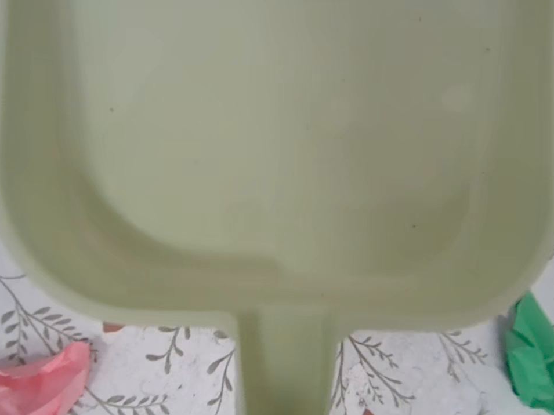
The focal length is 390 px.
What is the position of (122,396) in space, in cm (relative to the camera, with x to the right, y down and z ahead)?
(-7.2, 8.3, 17.6)

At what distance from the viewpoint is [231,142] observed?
10.7cm

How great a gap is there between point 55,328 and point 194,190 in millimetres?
124

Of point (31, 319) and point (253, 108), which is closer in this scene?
point (253, 108)

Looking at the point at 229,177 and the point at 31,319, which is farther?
the point at 31,319

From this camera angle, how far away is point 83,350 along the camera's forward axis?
17.5 cm

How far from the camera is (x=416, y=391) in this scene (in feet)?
0.624

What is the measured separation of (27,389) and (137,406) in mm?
46

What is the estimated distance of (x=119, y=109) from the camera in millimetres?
105

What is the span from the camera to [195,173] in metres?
0.105

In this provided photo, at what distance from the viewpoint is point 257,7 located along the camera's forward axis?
0.111 meters

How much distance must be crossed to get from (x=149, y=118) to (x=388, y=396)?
165 mm

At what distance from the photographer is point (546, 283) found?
0.692 feet

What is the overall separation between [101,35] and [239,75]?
0.036 m

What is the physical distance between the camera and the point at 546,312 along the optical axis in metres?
0.207

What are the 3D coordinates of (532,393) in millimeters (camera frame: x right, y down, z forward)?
(126, 86, 185)

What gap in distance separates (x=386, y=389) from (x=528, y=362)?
0.071 m

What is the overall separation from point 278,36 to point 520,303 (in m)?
0.176

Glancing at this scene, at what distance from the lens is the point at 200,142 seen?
0.348 feet

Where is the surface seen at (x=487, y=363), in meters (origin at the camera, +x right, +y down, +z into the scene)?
(0.110, 0.077, 0.197)
